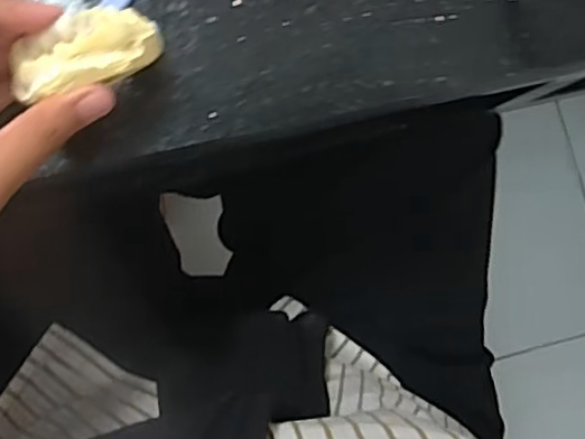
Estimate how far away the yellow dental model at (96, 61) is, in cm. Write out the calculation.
Edge pixels: (10, 68), (159, 31)
Actual size ≈ 5.3 cm
Size in the image = √((159 − 10)² + (68 − 31)²) = 154 px
Focal length ≈ 690 px
Distance from the camera = focal length × actual size ÷ size in the image = 690 × 5.3 ÷ 154 = 23.7 cm
